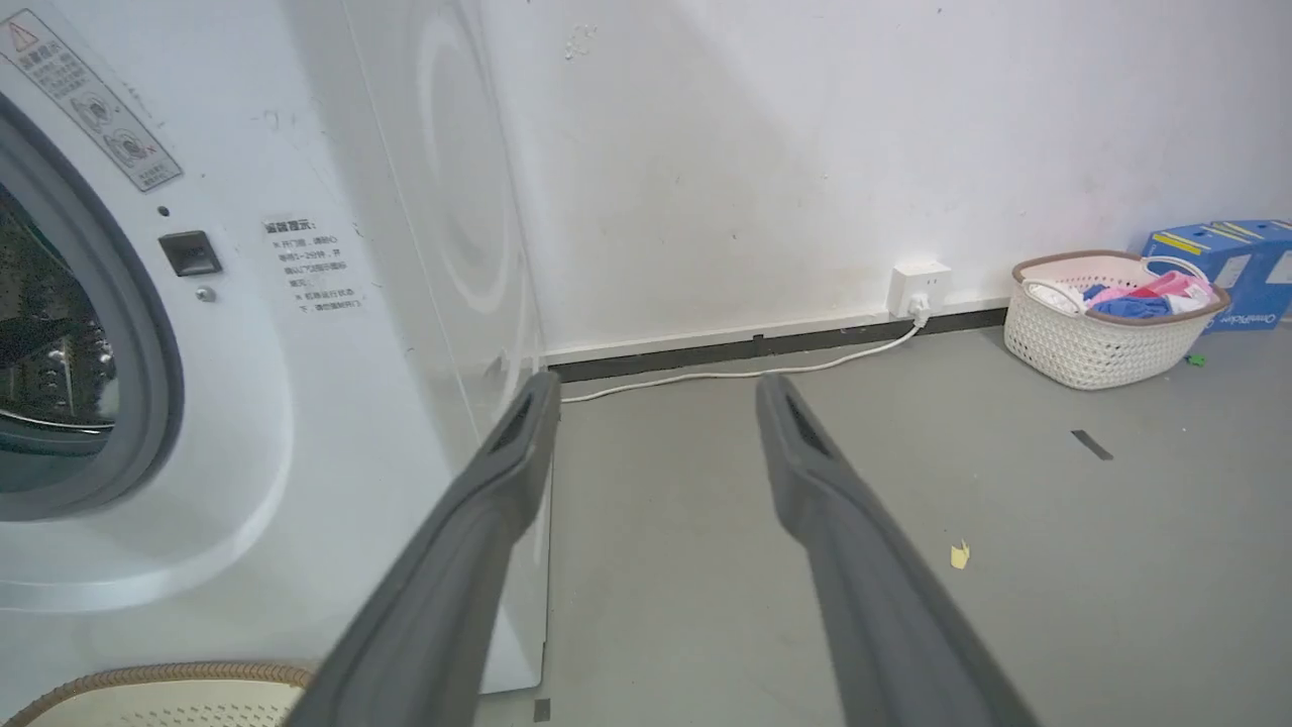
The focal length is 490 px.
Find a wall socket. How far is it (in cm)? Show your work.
Position in the image: (918, 283)
Edges: (888, 291), (950, 286)
Size in the image = sqrt((950 - 888)^2 + (291 - 286)^2) = 62 px
Physical size ≈ 10.9 cm
Depth = focal length * physical size / size in the image = 490 * 10.9 / 62 = 86.1 cm
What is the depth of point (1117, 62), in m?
0.731
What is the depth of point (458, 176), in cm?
40.6
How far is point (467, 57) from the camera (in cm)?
51.5
